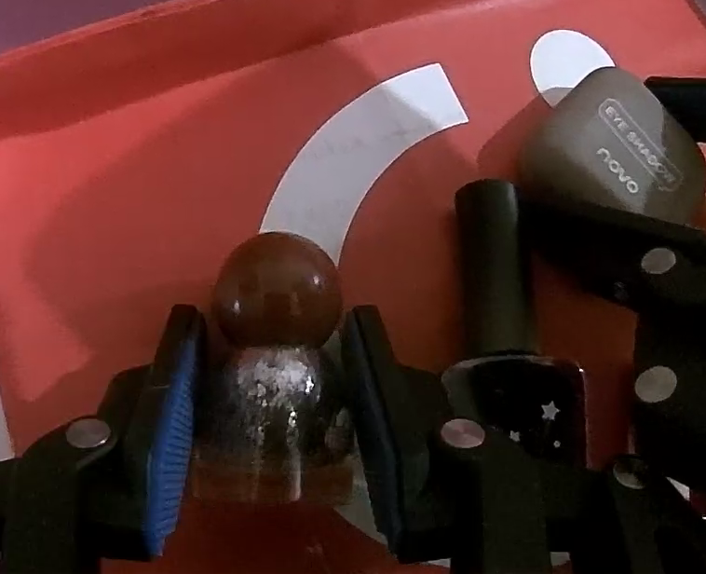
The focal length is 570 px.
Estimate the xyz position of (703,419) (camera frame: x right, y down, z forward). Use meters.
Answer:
(0.051, 0.022, 0.072)

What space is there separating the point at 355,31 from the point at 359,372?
100 mm

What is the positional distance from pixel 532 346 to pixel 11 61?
135 millimetres

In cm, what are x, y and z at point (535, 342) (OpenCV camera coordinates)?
(4.0, 1.3, 12.1)

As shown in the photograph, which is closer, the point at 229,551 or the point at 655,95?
the point at 229,551

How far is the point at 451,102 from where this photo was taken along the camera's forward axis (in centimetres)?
15.2

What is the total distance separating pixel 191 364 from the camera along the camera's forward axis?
0.102 metres

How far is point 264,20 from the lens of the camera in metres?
0.133

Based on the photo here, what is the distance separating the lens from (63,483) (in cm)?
6.6

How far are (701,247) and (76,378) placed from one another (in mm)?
135

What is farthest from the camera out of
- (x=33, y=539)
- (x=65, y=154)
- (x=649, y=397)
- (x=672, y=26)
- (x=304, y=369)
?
(x=672, y=26)

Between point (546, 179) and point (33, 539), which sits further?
point (546, 179)

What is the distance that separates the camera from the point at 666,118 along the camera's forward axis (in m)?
0.139

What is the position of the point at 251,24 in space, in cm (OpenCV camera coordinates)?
(-2.5, -6.6, 13.2)

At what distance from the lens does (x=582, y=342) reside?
0.459ft

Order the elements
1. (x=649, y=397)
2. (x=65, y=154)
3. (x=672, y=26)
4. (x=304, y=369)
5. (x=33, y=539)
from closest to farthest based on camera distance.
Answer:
1. (x=33, y=539)
2. (x=649, y=397)
3. (x=304, y=369)
4. (x=65, y=154)
5. (x=672, y=26)

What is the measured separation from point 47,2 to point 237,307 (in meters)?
0.085

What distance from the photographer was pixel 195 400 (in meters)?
0.102

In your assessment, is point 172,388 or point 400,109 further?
point 400,109

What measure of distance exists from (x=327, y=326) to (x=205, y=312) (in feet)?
0.109

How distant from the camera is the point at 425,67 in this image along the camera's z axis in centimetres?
15.3

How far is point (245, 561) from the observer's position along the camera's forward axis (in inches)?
4.58

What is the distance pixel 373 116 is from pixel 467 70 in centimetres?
3.3
